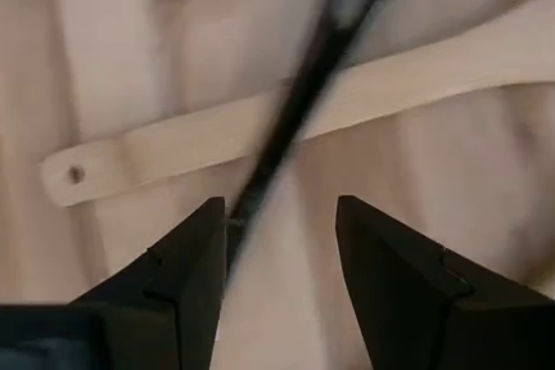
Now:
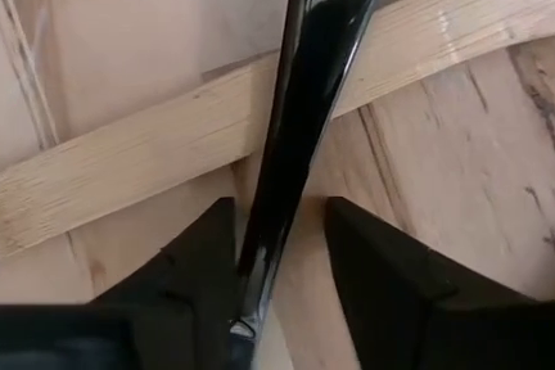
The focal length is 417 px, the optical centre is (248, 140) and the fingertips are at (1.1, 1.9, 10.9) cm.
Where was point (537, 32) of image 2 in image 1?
[523, 79]
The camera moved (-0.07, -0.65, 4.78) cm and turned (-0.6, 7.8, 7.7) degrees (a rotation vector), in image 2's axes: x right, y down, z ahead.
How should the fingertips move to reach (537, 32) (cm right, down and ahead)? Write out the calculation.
In image 1: (523, 79)
Lens distortion: small
Corrected for the turn = (523, 79) rotated by (0.6, -7.8, -7.7) degrees = (439, 49)
Disparity in x = 439 − 537 = -98 px
Pixels from centre = 439 − 248 = 191 px
Depth = (focal length × move right − pixels from centre × move ahead) ÷ disparity = (417 × (-0.07) − 191 × 4.78) ÷ (-98) = (-29.19 − 912.98) ÷ (-98) = -942.17 ÷ (-98) = 9.6 cm
Right of the camera = (x − centre x) × depth ÷ focal length = (537 − 248) × 9.6 ÷ 417 = 6.7 cm
Down from the camera = (y − centre y) × depth ÷ focal length = (32 − 140) × 9.6 ÷ 417 = -2.5 cm
Offset = (right, down, depth) − fingertips = (6.7, -2.5, 9.6) − (1.1, 1.9, 10.9) = (5.6, -4.4, -1.3) cm
Between the fingers? no
